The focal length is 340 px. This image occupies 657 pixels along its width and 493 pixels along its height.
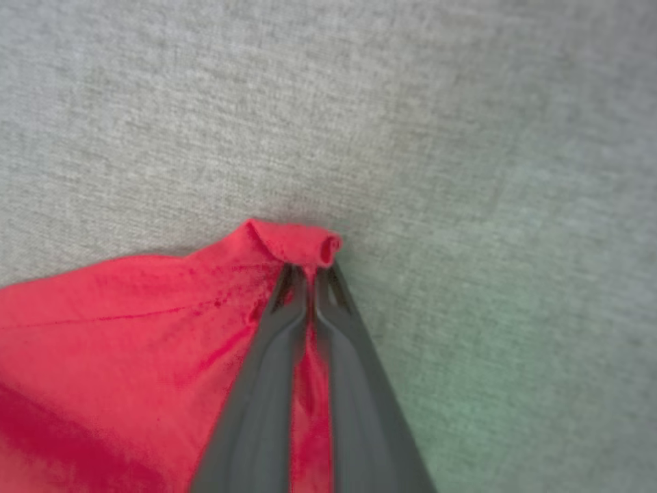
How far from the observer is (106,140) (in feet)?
0.276

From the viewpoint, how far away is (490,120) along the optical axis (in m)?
0.075

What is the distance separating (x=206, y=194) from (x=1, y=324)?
9.0cm

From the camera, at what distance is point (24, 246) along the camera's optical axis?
9.5cm

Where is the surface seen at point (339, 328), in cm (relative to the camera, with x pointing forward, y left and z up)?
(7.1, -0.2, -1.7)

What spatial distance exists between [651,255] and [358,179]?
7.0cm

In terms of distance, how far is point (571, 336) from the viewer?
3.39 inches

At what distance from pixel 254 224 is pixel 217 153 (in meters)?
0.020

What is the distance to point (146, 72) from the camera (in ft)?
0.260

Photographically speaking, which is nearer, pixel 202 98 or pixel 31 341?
pixel 202 98

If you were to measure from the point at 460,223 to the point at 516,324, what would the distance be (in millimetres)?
30

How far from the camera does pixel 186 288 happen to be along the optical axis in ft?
0.299

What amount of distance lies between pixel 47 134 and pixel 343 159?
0.083 m

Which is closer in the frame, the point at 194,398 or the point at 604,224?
the point at 604,224

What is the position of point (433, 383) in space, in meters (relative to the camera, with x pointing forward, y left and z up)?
(0.093, -0.028, -0.037)

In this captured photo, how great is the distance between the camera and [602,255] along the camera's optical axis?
80 mm

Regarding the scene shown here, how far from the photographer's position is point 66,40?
0.260ft

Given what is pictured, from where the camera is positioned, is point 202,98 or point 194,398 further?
point 194,398

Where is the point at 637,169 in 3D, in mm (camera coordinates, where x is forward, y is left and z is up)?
(75, -68, 17)

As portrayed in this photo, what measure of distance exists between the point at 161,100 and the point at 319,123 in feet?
0.133

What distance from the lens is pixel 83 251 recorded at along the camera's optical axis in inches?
3.66
